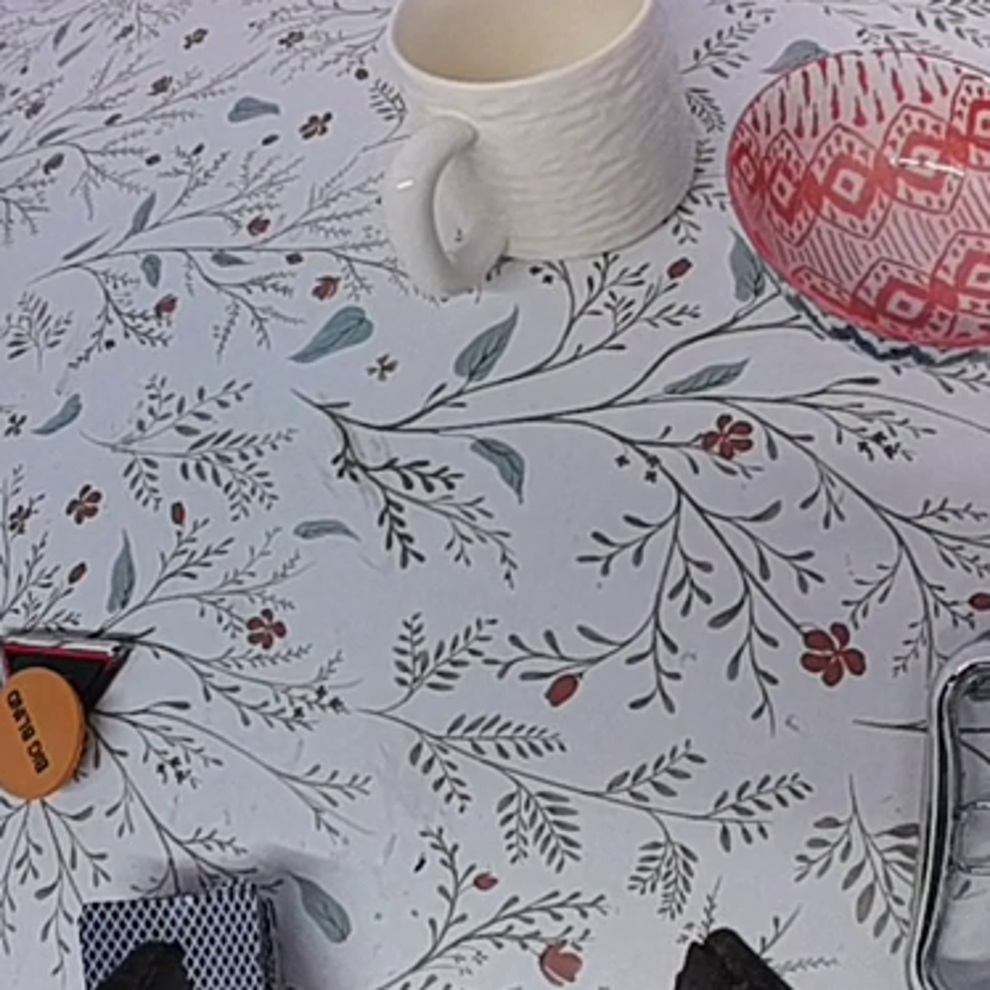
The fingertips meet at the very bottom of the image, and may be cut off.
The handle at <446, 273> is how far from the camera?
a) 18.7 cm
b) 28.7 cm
b
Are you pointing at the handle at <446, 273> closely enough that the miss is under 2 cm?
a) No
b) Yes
a
